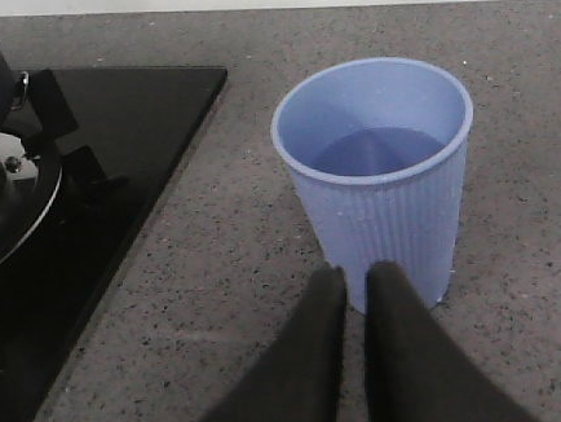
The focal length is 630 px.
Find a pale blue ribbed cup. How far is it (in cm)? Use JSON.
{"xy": [370, 135], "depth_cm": 30.6}
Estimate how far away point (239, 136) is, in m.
0.436
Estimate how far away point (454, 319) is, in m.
0.303
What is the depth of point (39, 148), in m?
0.426
